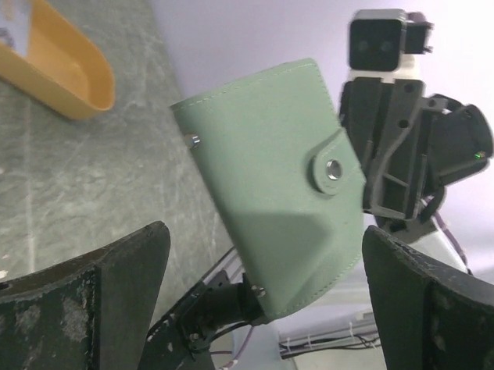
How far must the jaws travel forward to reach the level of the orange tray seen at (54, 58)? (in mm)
Approx. 301 mm.

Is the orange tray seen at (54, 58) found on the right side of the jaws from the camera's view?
no

